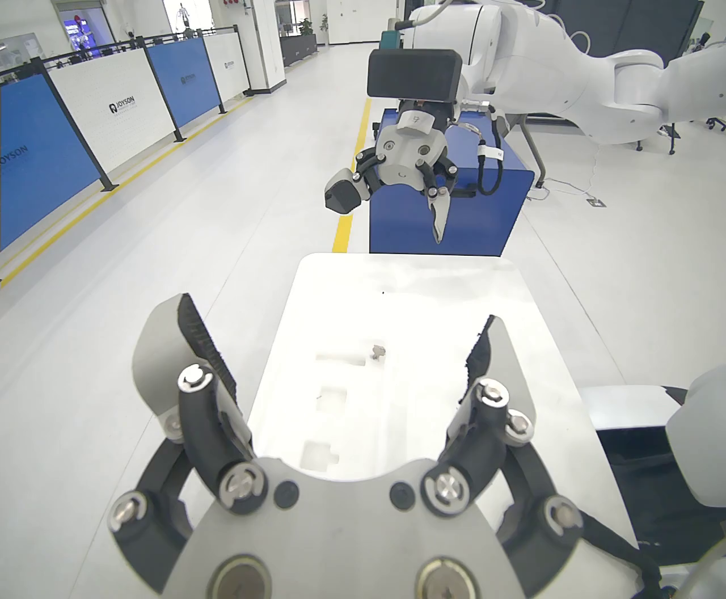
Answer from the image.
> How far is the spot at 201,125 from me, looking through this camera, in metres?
~4.113 metres
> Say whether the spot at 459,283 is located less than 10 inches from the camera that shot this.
no
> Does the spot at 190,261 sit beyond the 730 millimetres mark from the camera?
yes
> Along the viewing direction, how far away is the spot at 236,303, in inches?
~60.3 inches
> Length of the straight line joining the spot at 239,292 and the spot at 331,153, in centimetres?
~212.1 centimetres
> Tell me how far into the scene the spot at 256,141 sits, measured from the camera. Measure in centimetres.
~333.8 centimetres
